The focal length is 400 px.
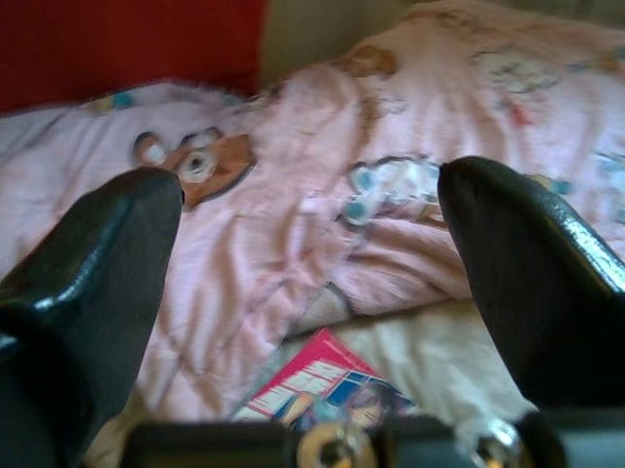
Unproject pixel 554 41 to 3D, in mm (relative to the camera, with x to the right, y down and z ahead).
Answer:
(514, -396, 824)

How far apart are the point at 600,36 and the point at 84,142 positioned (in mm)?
996

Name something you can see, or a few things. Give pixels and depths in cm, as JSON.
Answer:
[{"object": "packet", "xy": [327, 391], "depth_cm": 33.5}]

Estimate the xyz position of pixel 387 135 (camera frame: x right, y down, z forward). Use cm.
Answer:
(11.0, -13.5, 56.6)

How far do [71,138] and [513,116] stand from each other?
0.632 m

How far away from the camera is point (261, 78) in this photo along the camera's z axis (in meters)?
0.797

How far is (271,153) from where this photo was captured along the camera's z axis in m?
0.547

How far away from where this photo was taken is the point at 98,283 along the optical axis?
0.058 meters

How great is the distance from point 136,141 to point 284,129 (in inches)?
8.05

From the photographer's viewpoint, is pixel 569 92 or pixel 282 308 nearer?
pixel 282 308

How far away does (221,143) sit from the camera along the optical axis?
551mm

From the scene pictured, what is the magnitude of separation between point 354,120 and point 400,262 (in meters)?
0.298

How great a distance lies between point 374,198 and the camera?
44.3cm

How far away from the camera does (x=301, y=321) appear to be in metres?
0.368

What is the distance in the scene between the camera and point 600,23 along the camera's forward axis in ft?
3.013

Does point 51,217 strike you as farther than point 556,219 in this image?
Yes

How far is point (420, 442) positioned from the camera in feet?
0.138

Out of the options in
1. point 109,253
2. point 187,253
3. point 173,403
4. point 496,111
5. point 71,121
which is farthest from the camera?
point 496,111
